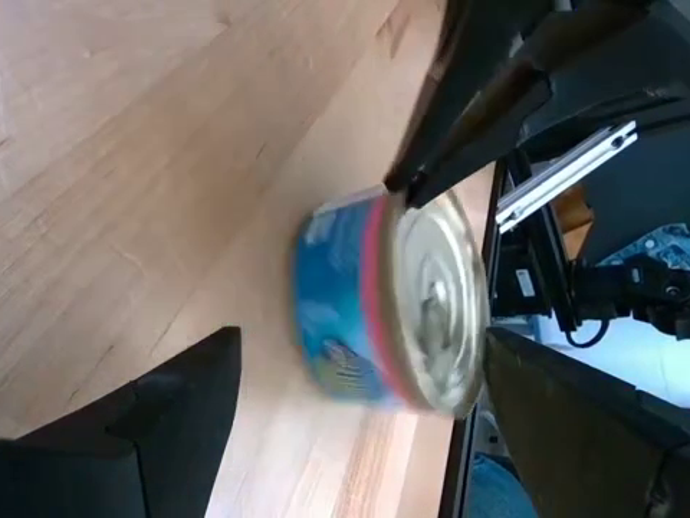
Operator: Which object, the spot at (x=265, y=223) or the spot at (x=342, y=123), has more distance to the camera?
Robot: the spot at (x=342, y=123)
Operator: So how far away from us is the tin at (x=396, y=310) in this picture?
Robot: 13.4 centimetres
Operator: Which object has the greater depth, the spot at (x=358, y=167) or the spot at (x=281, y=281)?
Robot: the spot at (x=358, y=167)
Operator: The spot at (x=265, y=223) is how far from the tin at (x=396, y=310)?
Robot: 5.2 centimetres
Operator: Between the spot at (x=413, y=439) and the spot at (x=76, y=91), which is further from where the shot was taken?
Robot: the spot at (x=413, y=439)
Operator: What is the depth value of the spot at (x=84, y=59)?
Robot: 10.5 centimetres
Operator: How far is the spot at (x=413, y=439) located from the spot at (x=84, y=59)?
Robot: 20.3 centimetres
